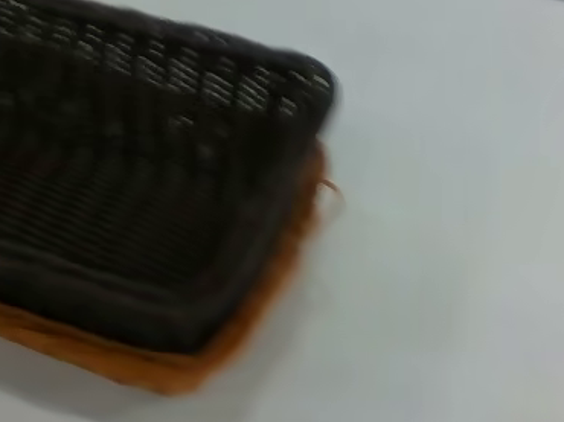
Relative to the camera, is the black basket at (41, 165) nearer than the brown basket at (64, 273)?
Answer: No.
